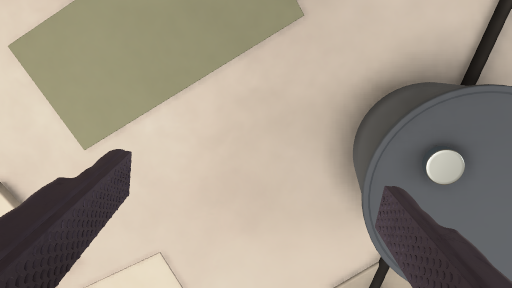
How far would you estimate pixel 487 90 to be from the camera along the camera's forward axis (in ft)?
1.114

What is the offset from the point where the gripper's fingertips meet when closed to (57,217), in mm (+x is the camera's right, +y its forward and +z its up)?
(-63, -80, 0)

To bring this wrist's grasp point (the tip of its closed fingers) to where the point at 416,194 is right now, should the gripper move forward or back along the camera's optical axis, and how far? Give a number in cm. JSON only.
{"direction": "forward", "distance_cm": 16.1}

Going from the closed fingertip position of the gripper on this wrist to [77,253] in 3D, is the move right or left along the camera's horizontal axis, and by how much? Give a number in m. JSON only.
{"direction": "left", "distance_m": 0.065}

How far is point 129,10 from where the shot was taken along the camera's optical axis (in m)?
0.496

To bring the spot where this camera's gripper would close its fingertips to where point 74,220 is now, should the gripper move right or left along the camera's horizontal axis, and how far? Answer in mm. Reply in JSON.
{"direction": "left", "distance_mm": 63}

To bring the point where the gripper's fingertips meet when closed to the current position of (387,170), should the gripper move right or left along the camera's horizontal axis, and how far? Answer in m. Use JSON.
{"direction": "right", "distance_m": 0.120}

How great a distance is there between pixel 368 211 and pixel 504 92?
6.04 inches

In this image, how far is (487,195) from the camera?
0.360 meters

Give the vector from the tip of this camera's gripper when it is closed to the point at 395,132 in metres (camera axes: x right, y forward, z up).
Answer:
(0.123, 0.150, 0.034)

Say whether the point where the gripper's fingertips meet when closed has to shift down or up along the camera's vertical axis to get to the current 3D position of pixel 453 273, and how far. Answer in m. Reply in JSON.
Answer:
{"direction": "down", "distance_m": 0.019}

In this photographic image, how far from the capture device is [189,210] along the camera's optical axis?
56.9 cm

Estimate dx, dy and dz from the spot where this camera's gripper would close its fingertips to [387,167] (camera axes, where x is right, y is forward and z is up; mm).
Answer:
(119, 159, 2)

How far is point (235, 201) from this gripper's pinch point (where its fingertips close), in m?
0.364

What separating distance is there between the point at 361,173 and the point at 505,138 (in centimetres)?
13.5

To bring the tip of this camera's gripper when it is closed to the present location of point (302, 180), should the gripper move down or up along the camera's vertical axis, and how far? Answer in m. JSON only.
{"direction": "down", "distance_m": 0.027}

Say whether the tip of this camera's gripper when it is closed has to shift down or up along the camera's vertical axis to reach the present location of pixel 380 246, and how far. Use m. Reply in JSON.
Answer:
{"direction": "down", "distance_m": 0.073}

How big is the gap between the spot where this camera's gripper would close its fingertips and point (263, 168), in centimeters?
34.6

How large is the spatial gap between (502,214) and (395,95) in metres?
0.179

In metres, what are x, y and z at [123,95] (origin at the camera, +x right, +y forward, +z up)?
(-0.172, 0.524, 0.063)
